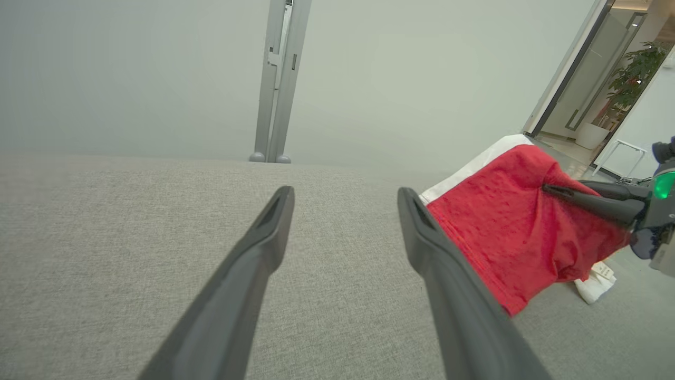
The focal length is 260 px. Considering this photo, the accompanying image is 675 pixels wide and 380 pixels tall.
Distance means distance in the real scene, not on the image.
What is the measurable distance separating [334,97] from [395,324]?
1.943 feet

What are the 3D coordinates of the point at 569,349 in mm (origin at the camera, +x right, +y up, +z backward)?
(227, -167, -239)

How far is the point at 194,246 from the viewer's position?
0.732 ft

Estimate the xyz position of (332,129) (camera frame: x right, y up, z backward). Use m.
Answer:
(-0.016, 0.145, -0.738)

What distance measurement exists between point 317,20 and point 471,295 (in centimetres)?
65.2

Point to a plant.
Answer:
[636,74]

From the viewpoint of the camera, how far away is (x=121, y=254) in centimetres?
19.8

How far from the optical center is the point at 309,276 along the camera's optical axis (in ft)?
0.74

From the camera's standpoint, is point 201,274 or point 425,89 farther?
point 425,89

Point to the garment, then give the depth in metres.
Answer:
[517, 232], 0.270 metres

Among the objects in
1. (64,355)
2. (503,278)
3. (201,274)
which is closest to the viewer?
(64,355)

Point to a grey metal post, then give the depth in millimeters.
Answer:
(277, 79), 622 millimeters

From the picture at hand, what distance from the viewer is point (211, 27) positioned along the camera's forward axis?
52.0 centimetres

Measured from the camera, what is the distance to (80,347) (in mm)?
141

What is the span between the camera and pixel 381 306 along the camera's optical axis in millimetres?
220

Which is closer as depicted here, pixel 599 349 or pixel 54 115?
pixel 599 349

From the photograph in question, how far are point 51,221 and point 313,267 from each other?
23.0cm

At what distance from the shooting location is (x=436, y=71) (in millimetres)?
758

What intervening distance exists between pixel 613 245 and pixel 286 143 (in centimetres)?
64.9

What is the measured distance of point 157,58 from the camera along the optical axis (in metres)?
0.51
